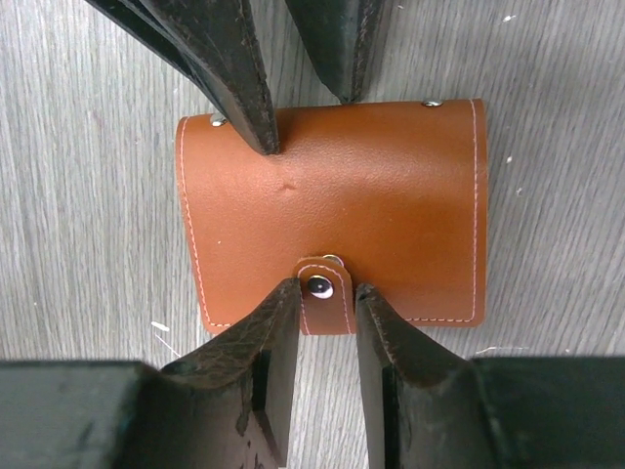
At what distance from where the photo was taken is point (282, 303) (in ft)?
0.385

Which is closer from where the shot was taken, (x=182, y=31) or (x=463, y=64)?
(x=182, y=31)

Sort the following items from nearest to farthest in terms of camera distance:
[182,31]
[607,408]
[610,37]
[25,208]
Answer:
[607,408]
[182,31]
[610,37]
[25,208]

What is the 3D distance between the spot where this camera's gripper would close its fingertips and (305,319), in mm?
14

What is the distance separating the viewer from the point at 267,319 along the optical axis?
104 millimetres

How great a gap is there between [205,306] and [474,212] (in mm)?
102

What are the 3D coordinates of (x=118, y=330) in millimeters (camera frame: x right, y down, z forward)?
(-92, 46, 206)

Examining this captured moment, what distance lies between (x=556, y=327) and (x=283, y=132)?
0.128 metres

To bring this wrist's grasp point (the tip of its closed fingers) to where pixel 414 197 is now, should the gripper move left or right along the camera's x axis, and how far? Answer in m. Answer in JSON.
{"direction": "right", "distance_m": 0.028}

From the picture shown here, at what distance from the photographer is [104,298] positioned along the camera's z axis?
0.201m

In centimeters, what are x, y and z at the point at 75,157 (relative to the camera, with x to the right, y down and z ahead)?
(-9.8, -3.2, 18.0)

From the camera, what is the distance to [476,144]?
12.5cm

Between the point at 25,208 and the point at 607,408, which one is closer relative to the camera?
the point at 607,408

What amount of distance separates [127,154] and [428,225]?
122 mm

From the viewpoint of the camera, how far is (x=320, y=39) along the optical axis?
0.128m

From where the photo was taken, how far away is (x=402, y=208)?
135 millimetres

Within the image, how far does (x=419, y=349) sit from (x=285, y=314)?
4.0 cm

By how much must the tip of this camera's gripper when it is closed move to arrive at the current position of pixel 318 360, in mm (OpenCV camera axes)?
(-2, 36, 39)

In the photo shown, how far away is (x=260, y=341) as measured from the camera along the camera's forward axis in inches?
3.55

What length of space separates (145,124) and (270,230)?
69mm

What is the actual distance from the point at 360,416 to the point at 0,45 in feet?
0.704

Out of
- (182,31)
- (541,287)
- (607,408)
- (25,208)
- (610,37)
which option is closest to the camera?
(607,408)

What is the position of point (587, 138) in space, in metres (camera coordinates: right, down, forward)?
(0.092, -0.032, 0.136)

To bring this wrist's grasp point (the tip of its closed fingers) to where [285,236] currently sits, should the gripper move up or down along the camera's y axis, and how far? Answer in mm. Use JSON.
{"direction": "up", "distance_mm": 19}

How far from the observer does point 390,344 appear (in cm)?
8.7

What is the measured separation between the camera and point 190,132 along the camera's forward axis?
14.7cm
